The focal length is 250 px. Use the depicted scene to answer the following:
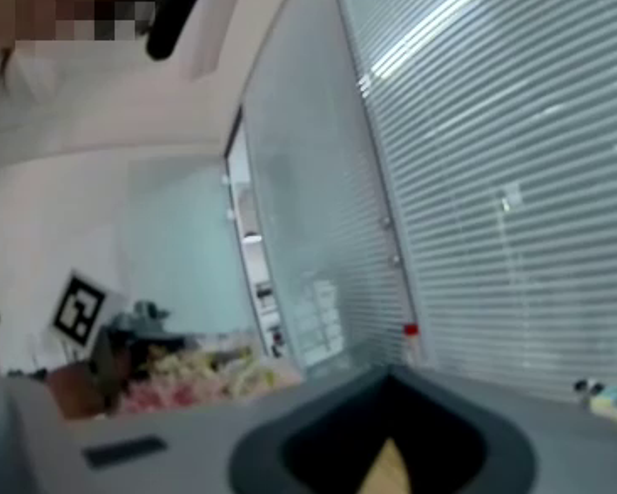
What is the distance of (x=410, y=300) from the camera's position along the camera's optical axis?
1.809 ft

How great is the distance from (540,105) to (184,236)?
2413 millimetres

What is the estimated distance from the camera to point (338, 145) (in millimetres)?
742

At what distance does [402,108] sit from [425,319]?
49.9cm

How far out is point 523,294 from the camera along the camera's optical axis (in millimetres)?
319

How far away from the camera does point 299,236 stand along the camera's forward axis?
3.502 ft

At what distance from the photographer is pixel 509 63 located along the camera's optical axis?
274 millimetres

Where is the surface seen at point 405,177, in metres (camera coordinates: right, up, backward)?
(0.214, 0.160, -0.535)

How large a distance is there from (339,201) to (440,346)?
503 mm

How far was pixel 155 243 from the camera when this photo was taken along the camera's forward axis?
2.12m

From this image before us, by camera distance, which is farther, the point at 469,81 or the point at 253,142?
the point at 253,142

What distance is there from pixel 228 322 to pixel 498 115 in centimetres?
229.6

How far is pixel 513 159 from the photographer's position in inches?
12.12

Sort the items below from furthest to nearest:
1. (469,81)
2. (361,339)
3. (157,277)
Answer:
1. (157,277)
2. (361,339)
3. (469,81)

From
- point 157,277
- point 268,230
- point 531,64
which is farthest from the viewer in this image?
point 157,277

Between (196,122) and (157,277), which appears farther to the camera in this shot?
(196,122)

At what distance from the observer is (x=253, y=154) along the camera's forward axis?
58.31 inches

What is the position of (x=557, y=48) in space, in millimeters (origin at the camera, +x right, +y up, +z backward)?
(339, 309, -196)

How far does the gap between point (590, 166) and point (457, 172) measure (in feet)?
0.77

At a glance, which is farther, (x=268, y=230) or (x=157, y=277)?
(x=157, y=277)

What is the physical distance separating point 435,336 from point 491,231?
28.1cm

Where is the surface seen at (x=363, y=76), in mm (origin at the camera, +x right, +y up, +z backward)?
(124, 463, -604)

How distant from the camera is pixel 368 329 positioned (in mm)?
742
